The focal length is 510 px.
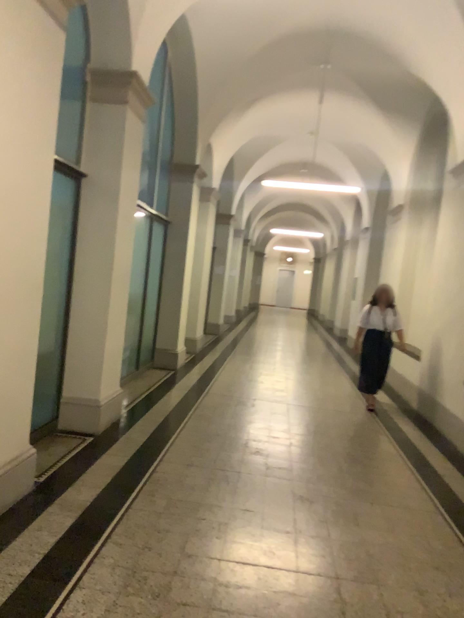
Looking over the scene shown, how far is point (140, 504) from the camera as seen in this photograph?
3107 millimetres

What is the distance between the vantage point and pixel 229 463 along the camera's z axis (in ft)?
13.0

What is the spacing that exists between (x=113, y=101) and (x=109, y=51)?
398 millimetres

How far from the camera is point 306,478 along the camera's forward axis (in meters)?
3.80

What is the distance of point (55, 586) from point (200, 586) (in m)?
0.65

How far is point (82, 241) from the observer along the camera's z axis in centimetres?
434

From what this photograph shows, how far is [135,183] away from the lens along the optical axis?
4758 mm

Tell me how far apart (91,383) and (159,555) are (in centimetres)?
209

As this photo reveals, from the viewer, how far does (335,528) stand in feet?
10.0

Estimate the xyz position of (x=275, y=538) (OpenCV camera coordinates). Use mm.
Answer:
(250, 1331, 2871)

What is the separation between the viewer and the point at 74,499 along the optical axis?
3.09m

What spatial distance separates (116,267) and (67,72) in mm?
1646

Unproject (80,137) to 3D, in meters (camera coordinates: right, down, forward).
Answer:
(-1.28, -1.39, 4.30)

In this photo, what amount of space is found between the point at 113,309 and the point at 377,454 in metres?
2.64

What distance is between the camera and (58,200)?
4.27 m

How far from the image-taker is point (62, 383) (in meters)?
4.42

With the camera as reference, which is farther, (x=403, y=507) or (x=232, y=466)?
(x=232, y=466)

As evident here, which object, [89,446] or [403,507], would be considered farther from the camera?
[89,446]

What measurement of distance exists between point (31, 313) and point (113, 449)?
58.2 inches

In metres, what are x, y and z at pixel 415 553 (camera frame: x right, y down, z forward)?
(1.04, 1.41, 2.87)
